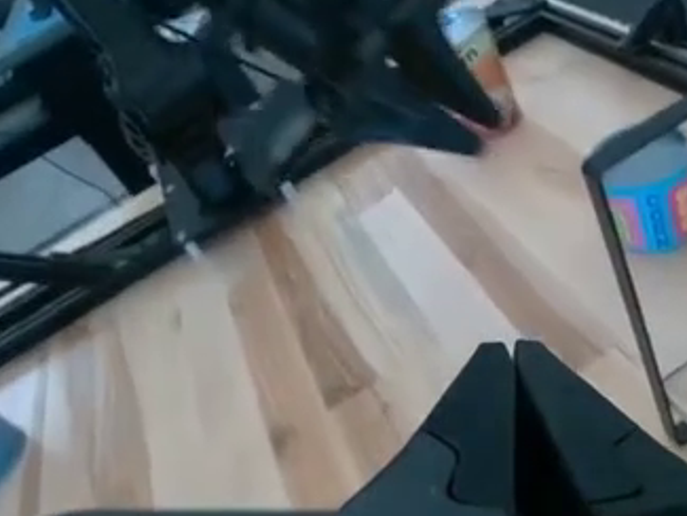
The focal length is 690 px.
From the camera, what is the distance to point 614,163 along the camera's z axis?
230mm

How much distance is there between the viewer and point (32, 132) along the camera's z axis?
1088mm

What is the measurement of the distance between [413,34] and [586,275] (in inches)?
7.65

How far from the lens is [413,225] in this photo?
0.56 m

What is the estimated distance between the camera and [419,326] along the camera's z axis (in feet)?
1.56

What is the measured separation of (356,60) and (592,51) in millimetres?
374

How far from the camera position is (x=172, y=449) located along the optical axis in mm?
506

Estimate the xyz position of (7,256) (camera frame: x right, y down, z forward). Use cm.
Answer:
(-30.4, -0.1, 66.7)

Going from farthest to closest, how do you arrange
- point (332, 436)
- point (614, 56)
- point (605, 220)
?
point (614, 56) > point (332, 436) > point (605, 220)

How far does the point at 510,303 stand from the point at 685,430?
15.2 centimetres

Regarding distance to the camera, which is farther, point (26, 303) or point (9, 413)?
point (26, 303)

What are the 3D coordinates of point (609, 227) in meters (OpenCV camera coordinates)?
(0.099, -0.011, 0.242)

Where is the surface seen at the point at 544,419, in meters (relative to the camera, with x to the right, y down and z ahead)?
(0.023, 0.018, 0.075)

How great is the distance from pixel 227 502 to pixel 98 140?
0.81 meters

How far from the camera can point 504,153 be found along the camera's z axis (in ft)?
1.88

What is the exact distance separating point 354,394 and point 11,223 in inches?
100.09

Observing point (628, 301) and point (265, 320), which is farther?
point (265, 320)

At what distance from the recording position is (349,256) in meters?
0.57

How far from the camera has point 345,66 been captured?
13.46 inches

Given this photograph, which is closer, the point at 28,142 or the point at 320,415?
the point at 320,415

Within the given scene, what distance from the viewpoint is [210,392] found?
1.741 ft

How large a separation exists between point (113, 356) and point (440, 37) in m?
0.42

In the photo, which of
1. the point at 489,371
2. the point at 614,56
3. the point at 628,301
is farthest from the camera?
the point at 614,56
